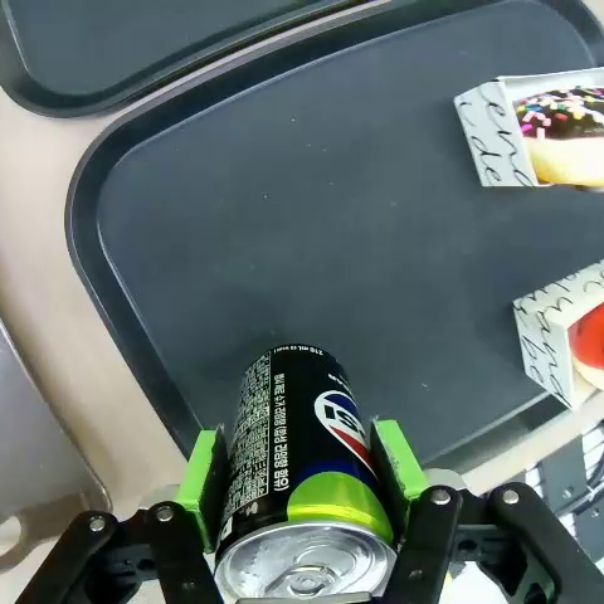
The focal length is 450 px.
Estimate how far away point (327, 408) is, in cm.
14.0
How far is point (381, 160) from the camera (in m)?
0.223
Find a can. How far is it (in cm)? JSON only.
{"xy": [306, 527], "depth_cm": 9.2}
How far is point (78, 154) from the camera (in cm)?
21.0
